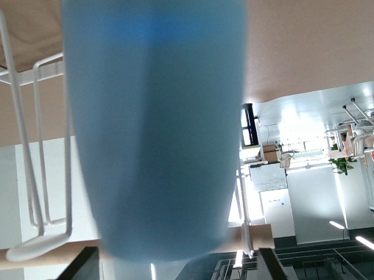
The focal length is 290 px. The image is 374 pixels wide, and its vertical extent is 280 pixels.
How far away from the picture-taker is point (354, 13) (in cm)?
26.3

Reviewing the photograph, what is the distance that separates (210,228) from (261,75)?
12.36 inches

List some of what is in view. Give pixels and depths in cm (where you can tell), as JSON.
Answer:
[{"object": "cup", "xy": [154, 115], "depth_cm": 13.1}, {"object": "rod", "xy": [3, 261]}]

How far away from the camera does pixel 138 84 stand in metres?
0.130

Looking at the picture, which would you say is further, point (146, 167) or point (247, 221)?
point (247, 221)

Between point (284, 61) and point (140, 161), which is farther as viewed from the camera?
point (284, 61)

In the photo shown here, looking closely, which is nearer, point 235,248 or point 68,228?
point 235,248

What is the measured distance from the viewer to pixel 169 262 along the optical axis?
5.12 inches

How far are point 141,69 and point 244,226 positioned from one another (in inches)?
3.79

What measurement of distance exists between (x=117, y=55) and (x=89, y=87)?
0.021m

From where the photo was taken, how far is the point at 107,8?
0.132 metres

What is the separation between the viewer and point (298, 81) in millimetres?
449

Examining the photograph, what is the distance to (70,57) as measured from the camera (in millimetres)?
146

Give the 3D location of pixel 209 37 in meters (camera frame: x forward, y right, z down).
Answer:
(0.138, 0.011, -0.050)

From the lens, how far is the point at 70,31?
0.146 meters

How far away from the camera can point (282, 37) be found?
0.292m

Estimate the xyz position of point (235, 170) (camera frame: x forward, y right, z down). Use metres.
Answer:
(0.152, 0.026, 0.016)

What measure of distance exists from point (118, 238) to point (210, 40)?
10.4 cm
